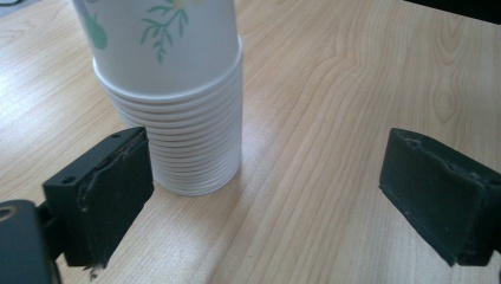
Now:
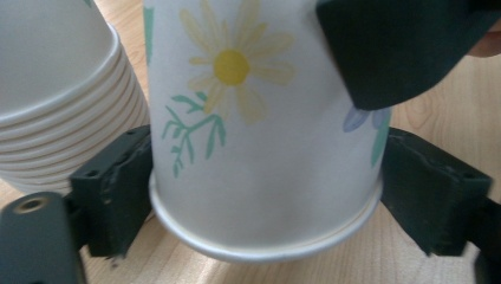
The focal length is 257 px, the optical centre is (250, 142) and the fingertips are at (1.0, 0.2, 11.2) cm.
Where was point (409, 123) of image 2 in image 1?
[437, 117]
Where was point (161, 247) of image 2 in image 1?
[234, 213]
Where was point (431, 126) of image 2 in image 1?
[456, 120]
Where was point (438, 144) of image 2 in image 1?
[462, 142]
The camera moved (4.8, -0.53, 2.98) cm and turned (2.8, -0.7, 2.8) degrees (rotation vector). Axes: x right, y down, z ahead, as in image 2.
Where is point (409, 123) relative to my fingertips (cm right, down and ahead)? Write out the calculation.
In image 1: (437, 117)
Lens distortion: small
With the camera's turn undone = (437, 117) rotated by (-2.8, 0.7, -2.8) degrees = (440, 120)
Parallax in x = 440 - 409 = 31 px
Pixels from centre = 440 - 250 = 190 px
Depth = (focal length * move right - pixels from centre * move ahead) / parallax = (257 * 4.8 - 190 * 2.98) / 31 = (1233.6 - 566.2) / 31 = 667.4 / 31 = 21.5 cm
Right of the camera = (x - centre x) * depth / focal length = (409 - 250) * 21.5 / 257 = 13.3 cm
Down from the camera = (y - centre y) * depth / focal length = (123 - 142) * 21.5 / 257 = -1.6 cm
From the fingertips = (right, down, depth) - fingertips = (13.3, -1.6, 21.5) - (1.0, 0.2, 11.2) = (12.3, -1.8, 10.3) cm
Would the fingertips close on that exact spot? no
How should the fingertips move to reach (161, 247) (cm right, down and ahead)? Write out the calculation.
In image 1: (234, 213)
Lens distortion: small
With the camera's turn undone = (234, 213) rotated by (-2.8, 0.7, -2.8) degrees = (241, 227)
Parallax in x = 241 - 161 = 80 px
Pixels from centre = 241 - 250 = -9 px
Depth = (focal length * move right - pixels from centre * move ahead) / parallax = (257 * 4.8 - (-9) * 2.98) / 80 = (1233.6 - (-26.82)) / 80 = 1260.42 / 80 = 15.8 cm
Right of the camera = (x - centre x) * depth / focal length = (161 - 250) * 15.8 / 257 = -5.5 cm
Down from the camera = (y - centre y) * depth / focal length = (247 - 142) * 15.8 / 257 = 6.5 cm
From the fingertips = (right, down, depth) - fingertips = (-5.5, 6.5, 15.8) - (1.0, 0.2, 11.2) = (-6.5, 6.3, 4.6) cm
Would the fingertips close on that exact spot? no
